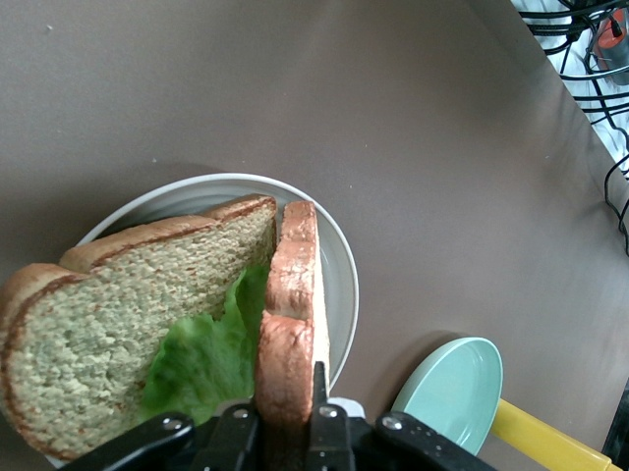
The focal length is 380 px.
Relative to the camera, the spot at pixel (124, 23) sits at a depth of 7 in.
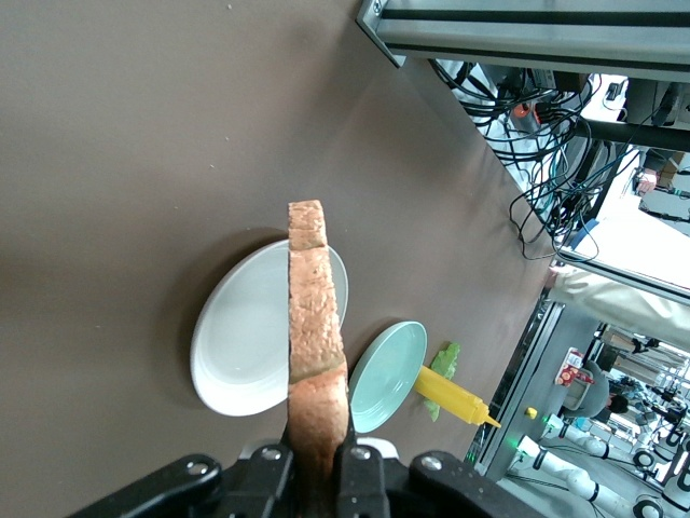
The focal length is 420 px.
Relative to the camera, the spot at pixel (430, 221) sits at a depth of 25 in.
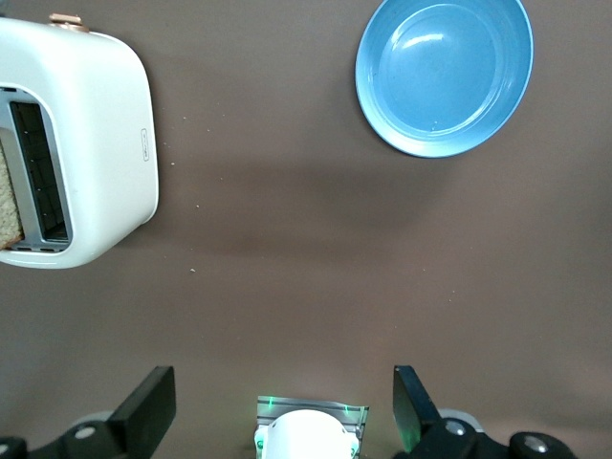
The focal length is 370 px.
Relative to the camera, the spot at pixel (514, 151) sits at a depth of 19 in.
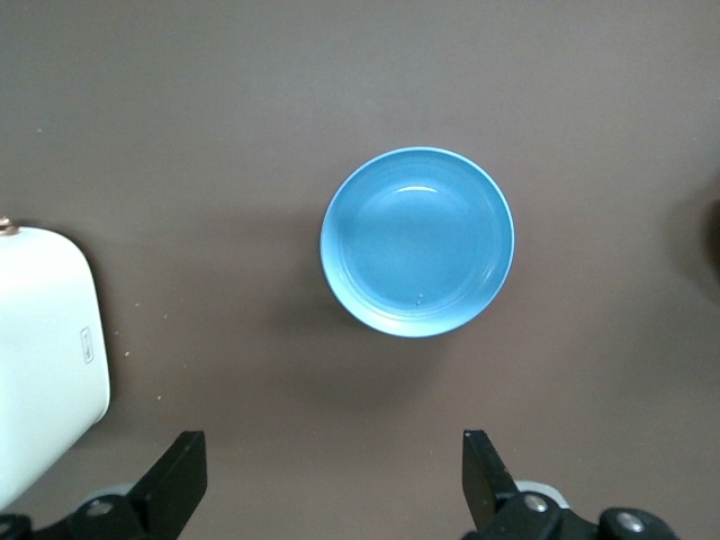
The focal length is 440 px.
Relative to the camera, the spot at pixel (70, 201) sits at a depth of 18 in.
